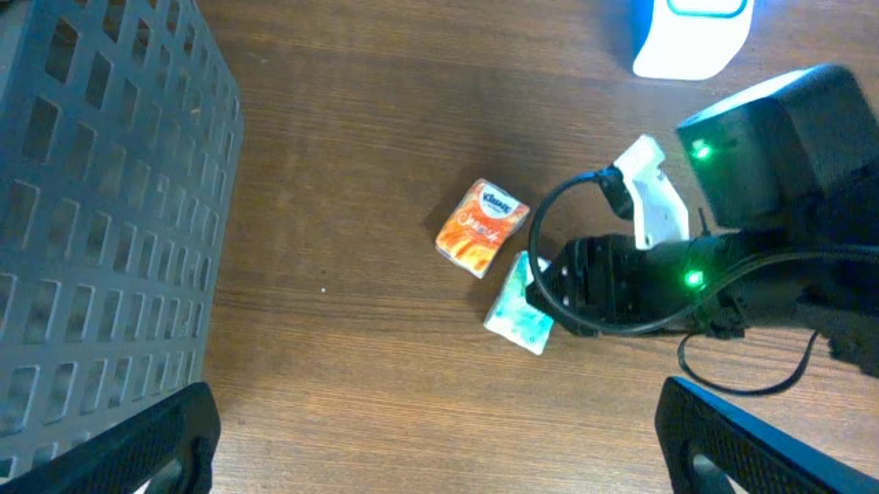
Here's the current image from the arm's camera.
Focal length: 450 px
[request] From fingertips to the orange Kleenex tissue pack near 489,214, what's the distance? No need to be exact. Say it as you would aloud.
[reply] Twelve inches
